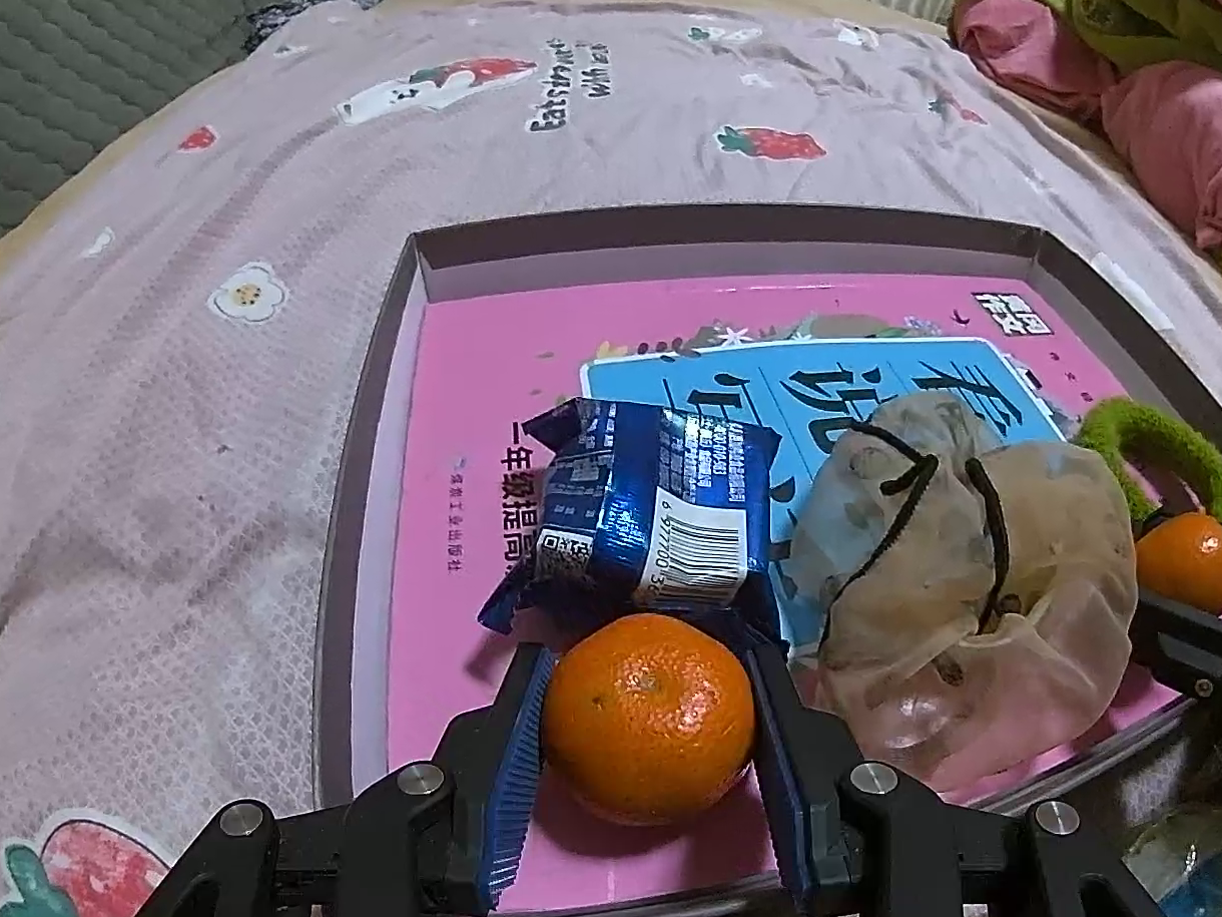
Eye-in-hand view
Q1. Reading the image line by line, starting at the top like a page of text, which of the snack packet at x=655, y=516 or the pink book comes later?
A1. the snack packet

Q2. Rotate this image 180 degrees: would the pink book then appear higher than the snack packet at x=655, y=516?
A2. no

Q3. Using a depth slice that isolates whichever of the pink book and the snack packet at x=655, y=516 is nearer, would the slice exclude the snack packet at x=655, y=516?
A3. no

